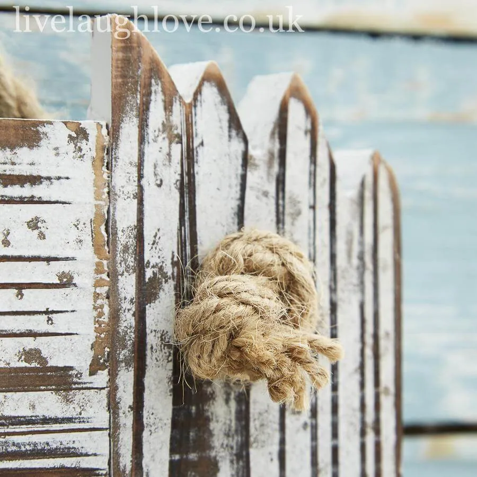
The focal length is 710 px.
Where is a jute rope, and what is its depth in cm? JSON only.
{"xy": [255, 318], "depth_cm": 15.6}
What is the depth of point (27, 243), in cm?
16.2
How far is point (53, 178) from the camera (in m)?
0.163
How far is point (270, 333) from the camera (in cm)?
15.6
